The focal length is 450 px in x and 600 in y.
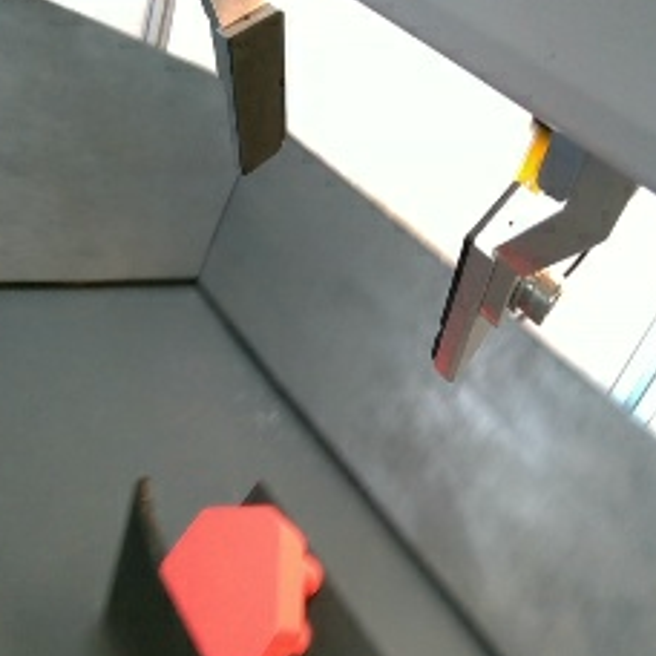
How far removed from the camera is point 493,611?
1.156 feet

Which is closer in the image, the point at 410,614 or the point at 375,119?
the point at 410,614

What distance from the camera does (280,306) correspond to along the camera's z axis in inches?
19.53

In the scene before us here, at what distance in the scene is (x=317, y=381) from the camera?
452 mm

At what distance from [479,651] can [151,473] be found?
0.876 feet

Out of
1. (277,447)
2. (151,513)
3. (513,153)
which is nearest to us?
(151,513)

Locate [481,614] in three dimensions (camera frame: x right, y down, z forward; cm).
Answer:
(12.0, 16.8, 35.3)

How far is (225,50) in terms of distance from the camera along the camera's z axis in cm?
13.4

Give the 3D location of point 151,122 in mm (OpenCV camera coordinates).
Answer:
(-197, -172, 495)

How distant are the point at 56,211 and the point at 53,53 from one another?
116 millimetres

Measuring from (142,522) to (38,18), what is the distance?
395 mm

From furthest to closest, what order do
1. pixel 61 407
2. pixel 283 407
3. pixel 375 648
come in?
1. pixel 283 407
2. pixel 61 407
3. pixel 375 648

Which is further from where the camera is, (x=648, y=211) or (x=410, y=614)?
(x=648, y=211)

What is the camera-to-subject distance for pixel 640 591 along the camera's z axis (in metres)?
0.345

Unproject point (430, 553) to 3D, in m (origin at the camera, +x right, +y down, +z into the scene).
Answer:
(0.085, 0.141, 0.375)

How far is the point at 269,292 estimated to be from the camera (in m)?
0.505

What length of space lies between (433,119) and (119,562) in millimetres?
518

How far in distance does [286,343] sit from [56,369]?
0.214 metres

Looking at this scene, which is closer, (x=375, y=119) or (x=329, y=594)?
(x=329, y=594)

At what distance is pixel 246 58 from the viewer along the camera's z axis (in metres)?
0.136

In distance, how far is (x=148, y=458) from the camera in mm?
326

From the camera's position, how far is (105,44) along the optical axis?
46.0 centimetres

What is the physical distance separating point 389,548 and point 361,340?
0.510 feet
